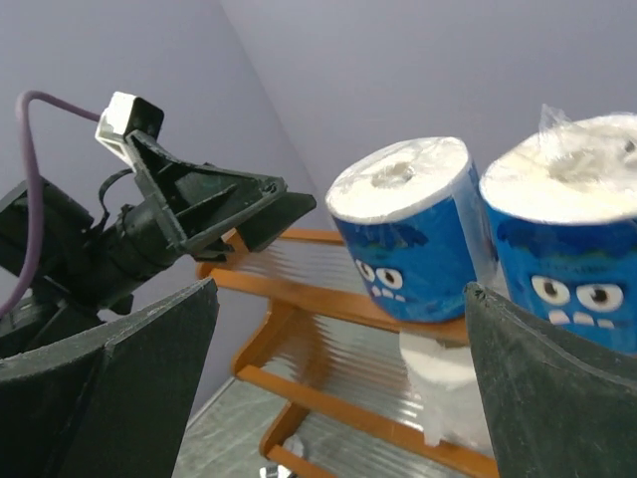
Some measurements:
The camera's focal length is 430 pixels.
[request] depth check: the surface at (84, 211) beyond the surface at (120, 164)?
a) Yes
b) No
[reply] b
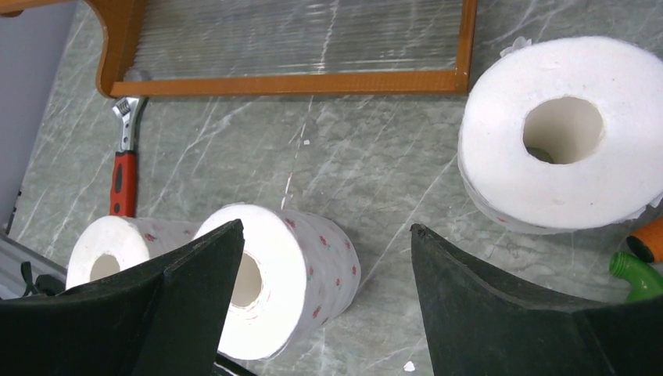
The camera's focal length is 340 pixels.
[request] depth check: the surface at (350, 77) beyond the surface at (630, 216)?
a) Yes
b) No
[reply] a
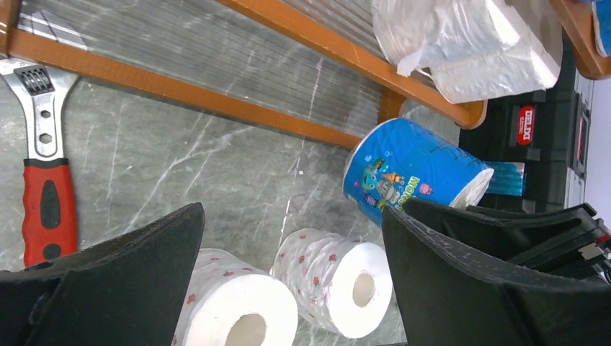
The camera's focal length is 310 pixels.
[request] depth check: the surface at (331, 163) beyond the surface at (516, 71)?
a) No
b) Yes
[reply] b
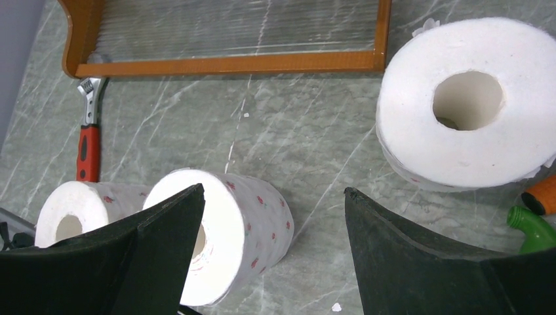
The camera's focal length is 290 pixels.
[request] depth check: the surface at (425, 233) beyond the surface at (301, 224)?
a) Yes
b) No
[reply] b
